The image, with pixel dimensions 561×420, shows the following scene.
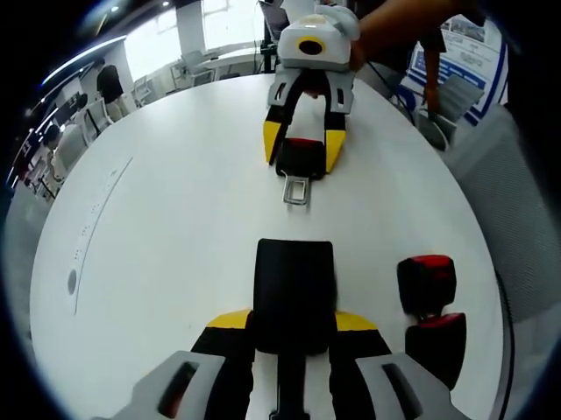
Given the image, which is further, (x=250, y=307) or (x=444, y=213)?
(x=444, y=213)

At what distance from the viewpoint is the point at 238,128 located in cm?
25.3

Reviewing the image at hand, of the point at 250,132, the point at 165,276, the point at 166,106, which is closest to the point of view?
the point at 165,276

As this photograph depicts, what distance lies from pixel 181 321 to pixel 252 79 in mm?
624

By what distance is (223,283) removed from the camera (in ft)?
0.441

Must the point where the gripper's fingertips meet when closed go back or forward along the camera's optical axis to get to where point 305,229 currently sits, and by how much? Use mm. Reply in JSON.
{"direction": "forward", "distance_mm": 44}

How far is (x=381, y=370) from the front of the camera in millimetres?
45

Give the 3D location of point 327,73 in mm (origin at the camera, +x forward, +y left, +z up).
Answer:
(161, -44, 179)

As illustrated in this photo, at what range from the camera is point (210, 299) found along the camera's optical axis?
12.7cm

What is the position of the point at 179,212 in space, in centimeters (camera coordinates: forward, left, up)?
(17.1, 11.6, 1.3)

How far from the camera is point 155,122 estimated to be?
0.316 meters

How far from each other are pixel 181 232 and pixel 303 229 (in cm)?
11.6

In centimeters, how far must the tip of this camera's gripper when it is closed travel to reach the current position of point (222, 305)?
5.6

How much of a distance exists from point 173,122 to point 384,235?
17.17 inches

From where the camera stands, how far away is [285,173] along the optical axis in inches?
7.22

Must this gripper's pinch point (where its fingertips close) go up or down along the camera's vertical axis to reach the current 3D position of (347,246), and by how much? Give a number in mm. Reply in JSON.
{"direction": "up", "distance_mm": 40}

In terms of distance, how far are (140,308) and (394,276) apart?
0.229 metres

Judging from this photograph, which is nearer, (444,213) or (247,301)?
(247,301)

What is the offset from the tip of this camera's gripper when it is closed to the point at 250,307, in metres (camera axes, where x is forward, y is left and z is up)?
(0.010, 0.033, -0.003)

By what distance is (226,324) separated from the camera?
8.4 cm

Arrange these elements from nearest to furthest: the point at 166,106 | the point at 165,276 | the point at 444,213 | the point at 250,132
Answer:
the point at 165,276, the point at 444,213, the point at 250,132, the point at 166,106

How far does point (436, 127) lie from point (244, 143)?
1338 mm

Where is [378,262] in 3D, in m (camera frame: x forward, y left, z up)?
(0.142, -0.075, -0.032)

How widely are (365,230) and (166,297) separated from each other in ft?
0.611

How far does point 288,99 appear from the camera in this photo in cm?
18.0

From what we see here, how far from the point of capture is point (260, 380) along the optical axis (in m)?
0.096

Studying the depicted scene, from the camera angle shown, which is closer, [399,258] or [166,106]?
[399,258]
